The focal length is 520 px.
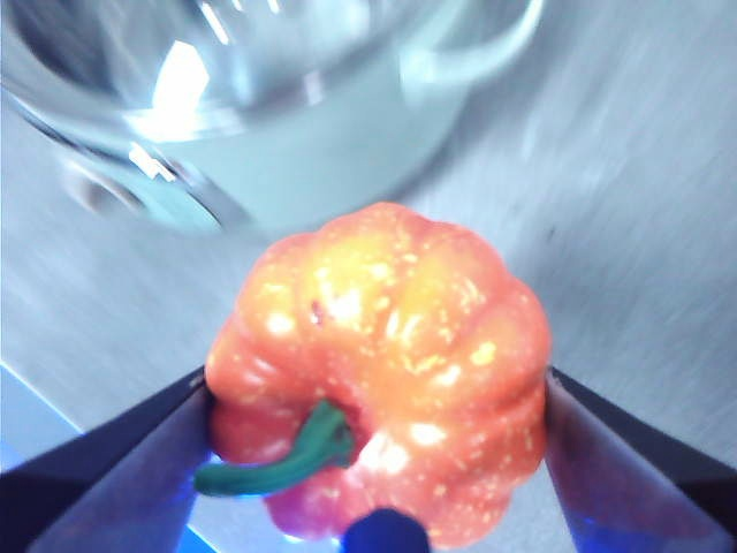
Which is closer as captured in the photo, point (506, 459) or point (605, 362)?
point (506, 459)

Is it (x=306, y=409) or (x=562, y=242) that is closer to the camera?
(x=306, y=409)

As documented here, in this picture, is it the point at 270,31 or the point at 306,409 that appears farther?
the point at 270,31

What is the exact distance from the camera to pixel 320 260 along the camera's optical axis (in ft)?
0.34

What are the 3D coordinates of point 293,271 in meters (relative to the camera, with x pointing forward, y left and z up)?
(0.106, 0.017, 0.001)

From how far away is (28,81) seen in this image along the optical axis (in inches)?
8.42

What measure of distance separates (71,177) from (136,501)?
20.0cm

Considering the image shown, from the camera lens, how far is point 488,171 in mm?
320

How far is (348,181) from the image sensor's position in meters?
0.26

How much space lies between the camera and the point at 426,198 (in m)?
0.32

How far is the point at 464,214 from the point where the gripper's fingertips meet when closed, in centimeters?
20.0

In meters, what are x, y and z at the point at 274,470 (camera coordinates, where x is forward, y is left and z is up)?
(0.091, 0.018, -0.034)

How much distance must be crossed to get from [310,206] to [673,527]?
0.719 ft

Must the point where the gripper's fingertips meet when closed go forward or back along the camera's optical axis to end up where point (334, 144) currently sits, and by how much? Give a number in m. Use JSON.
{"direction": "forward", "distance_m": 0.094}

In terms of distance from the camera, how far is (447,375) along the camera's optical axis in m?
0.10

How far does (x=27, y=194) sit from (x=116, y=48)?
120mm

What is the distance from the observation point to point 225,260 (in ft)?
1.08

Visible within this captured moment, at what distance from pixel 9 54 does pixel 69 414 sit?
8.12 inches

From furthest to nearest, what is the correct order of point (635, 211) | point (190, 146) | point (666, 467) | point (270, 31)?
point (270, 31) > point (635, 211) > point (190, 146) > point (666, 467)

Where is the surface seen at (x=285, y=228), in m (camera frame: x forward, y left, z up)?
(0.291, 0.052, 0.026)

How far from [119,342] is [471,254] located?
28.7cm

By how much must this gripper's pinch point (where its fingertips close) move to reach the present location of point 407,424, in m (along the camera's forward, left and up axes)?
(-0.033, -0.006, -0.003)

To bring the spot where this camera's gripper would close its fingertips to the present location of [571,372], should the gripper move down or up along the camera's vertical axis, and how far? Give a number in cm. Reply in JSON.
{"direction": "down", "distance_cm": 2.9}

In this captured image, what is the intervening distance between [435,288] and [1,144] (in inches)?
15.60

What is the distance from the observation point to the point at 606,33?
12.95 inches

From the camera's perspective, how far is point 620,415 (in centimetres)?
10.7

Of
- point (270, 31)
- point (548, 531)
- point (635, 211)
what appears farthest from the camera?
point (270, 31)
